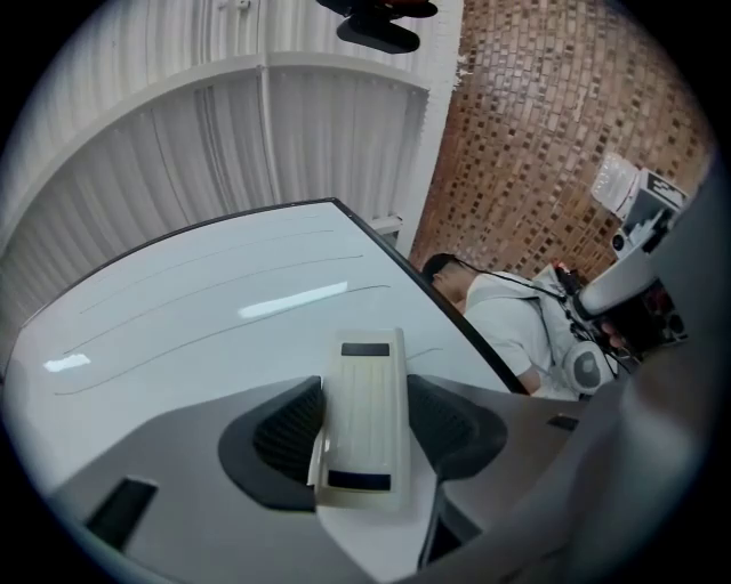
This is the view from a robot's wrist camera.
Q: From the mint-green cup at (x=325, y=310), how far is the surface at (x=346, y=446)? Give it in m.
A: Mint-green cup not found
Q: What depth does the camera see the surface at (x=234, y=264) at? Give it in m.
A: 0.225
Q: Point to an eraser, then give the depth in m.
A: (x=363, y=416), 0.083 m
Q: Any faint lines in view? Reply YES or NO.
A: YES
